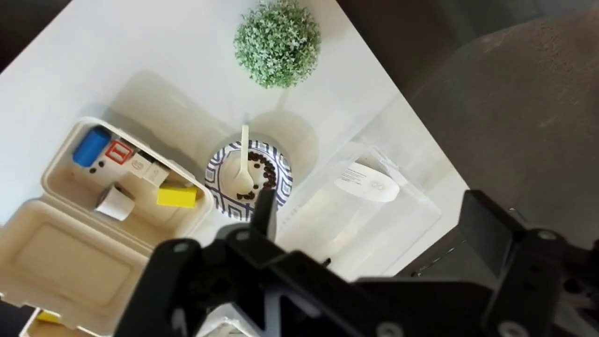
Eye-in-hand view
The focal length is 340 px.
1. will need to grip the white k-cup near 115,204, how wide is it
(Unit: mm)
53 millimeters or so.
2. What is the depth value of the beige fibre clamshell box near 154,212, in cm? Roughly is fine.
62 centimeters or so.
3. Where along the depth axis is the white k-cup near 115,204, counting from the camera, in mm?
559 millimeters from the camera.
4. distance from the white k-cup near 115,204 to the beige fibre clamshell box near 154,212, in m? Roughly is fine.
0.07 meters
